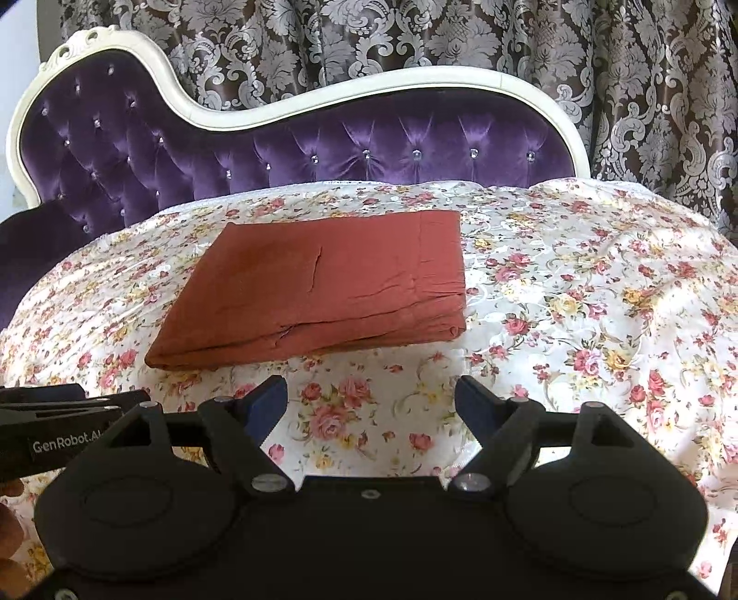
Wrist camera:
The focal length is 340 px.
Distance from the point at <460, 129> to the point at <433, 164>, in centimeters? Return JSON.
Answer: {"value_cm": 7.7}
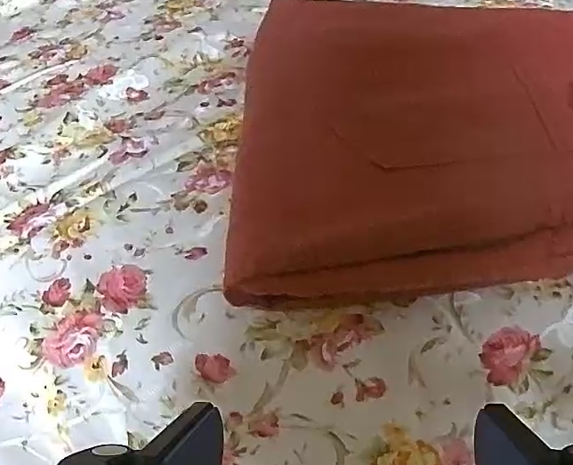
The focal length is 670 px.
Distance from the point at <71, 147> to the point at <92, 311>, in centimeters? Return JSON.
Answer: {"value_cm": 12.6}
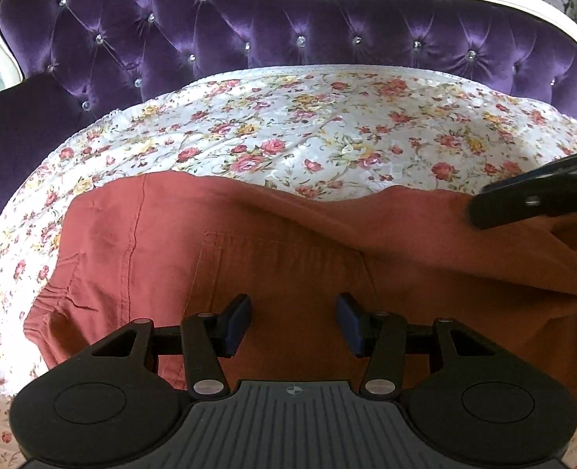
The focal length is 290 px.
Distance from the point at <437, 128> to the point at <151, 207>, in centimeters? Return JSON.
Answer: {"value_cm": 28.2}
